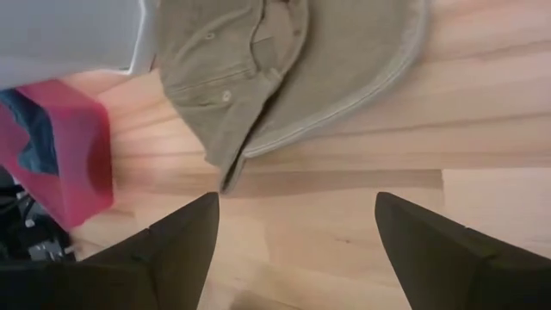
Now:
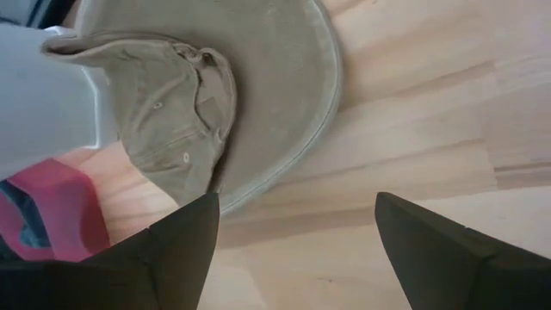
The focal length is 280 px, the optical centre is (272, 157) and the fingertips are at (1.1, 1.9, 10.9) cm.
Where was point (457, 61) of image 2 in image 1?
out of view
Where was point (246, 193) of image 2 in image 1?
[291, 133]
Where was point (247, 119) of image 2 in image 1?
[309, 62]
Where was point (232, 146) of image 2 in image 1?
[286, 87]
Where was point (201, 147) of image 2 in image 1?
[246, 88]
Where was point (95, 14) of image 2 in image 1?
out of view
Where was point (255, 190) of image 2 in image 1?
[299, 133]
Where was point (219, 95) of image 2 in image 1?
[281, 34]
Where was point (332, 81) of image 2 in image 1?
[417, 29]
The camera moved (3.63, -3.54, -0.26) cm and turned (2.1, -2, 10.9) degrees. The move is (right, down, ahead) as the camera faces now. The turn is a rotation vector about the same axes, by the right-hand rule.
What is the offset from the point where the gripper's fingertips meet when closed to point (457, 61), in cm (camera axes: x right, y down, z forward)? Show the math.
Match in image 1: out of view, so can't triangulate
Estimated depth ~ 13.1 cm
Right of the camera = (x - centre x) * depth / focal length = (457 - 272) * 13.1 / 280 = 8.7 cm
Down from the camera = (y - centre y) * depth / focal length = (61 - 157) * 13.1 / 280 = -4.5 cm
Offset = (right, down, depth) - fingertips = (8.7, -4.5, 13.1) - (1.1, 1.9, 10.9) = (7.6, -6.4, 2.2) cm
If I closed now, would that point be between the fingertips? no
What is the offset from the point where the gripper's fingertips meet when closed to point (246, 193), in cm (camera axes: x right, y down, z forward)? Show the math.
Match in image 1: (291, 133)
Lens distortion: small
With the camera's turn undone = (291, 133) rotated by (-2.1, 2, -10.9) degrees = (297, 139)
Shift in y = 139 - 193 = -54 px
Pixels from centre = 139 - 157 = -18 px
Depth = (focal length * move down - pixels from centre * move ahead) / shift = (280 * (-3.54) - (-18) * (-0.26)) / (-54) = (-991.2 - 4.68) / (-54) = -995.88 / (-54) = 18.4 cm
Right of the camera = (x - centre x) * depth / focal length = (246 - 272) * 18.4 / 280 = -1.7 cm
Down from the camera = (y - centre y) * depth / focal length = (193 - 157) * 18.4 / 280 = 2.4 cm
Offset = (right, down, depth) - fingertips = (-1.7, 2.4, 18.4) - (1.1, 1.9, 10.9) = (-2.8, 0.5, 7.5) cm
If I closed now, would that point be between the fingertips? no
